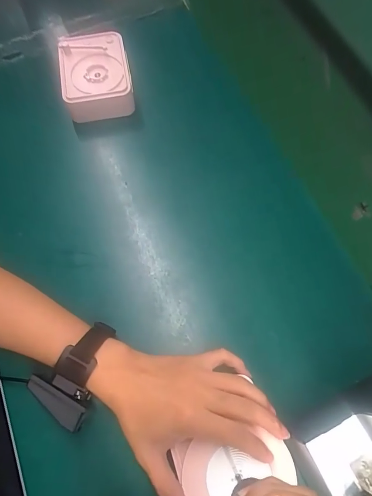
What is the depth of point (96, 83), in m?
0.485
